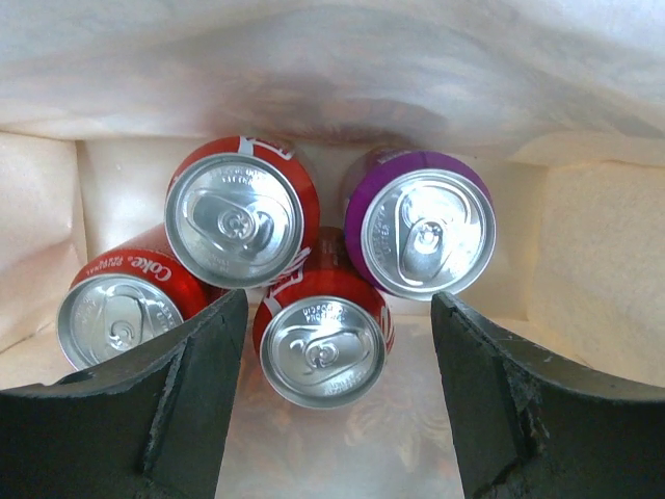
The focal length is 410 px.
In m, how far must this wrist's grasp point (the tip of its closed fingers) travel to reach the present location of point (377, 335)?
0.030

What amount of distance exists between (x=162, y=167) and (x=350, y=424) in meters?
0.186

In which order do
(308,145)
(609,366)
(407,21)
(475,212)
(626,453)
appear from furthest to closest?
(308,145)
(609,366)
(475,212)
(407,21)
(626,453)

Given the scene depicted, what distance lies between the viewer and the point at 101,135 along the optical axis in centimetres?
23.1

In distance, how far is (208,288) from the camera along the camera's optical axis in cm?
17.9

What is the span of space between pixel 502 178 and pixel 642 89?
14.5 centimetres

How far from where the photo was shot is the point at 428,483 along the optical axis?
176 mm

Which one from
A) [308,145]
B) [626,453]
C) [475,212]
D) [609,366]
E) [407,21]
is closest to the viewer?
[626,453]

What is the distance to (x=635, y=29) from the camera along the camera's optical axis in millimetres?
86

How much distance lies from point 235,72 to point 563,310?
202 mm

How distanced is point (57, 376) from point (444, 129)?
21.5 centimetres

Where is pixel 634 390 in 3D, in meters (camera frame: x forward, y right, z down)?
(0.063, 0.046, 0.022)

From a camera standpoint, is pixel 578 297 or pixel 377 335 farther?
pixel 578 297

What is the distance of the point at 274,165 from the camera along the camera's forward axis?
0.152m

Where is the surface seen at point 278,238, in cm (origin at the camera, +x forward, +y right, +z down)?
(15.8, -2.3, -0.4)

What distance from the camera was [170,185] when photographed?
160 millimetres

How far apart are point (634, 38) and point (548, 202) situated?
6.44 inches

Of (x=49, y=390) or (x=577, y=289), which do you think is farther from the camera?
(x=577, y=289)

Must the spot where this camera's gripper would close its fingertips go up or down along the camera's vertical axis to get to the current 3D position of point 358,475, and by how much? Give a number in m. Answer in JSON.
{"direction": "down", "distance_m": 0.081}

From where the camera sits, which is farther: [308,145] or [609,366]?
[308,145]

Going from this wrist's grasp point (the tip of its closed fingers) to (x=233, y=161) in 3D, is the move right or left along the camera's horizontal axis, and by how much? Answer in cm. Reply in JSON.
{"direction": "left", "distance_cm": 4.0}

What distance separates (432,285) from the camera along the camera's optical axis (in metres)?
0.166

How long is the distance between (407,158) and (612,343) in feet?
0.408

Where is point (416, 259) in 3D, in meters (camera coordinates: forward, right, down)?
(0.162, 0.031, 0.004)

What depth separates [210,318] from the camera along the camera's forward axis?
113mm

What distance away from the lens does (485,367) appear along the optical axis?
3.69 inches

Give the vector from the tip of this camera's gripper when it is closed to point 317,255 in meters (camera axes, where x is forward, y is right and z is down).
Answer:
(0.036, -0.010, -0.017)
